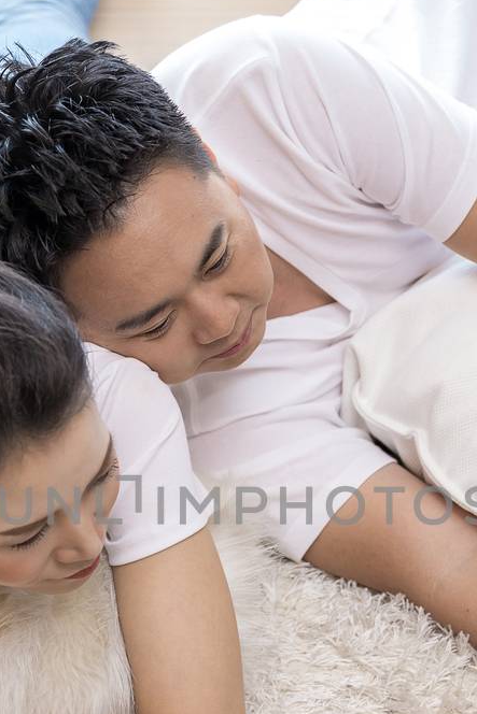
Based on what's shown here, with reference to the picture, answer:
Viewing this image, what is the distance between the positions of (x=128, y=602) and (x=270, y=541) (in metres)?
0.25

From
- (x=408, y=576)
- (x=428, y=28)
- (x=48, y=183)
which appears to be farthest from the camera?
(x=428, y=28)

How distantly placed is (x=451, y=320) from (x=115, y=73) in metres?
0.39

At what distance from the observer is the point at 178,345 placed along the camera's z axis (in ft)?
4.13

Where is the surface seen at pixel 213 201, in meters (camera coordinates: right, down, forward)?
(-0.02, -0.12, 1.24)

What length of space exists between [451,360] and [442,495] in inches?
4.9

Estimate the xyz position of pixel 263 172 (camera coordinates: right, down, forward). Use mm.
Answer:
(22, -164, 1418)

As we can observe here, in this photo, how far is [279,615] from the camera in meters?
1.38

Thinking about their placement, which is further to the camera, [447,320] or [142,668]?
[447,320]

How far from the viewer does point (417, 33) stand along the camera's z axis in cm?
163

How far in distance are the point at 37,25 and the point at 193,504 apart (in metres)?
0.84

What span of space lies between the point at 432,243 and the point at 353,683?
45 centimetres

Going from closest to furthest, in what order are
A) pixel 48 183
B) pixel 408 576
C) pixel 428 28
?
pixel 48 183, pixel 408 576, pixel 428 28

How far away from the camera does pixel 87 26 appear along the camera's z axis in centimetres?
207

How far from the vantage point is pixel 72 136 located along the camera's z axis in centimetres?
118

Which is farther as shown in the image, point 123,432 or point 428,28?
point 428,28

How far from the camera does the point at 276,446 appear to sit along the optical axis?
1441 mm

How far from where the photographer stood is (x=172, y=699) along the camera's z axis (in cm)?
118

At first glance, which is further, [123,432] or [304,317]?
[304,317]

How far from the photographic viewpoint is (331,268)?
148cm

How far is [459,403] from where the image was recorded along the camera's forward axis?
54.3 inches

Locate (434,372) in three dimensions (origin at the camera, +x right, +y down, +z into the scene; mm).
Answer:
(176, 14, 1403)

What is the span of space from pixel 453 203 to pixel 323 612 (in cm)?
38
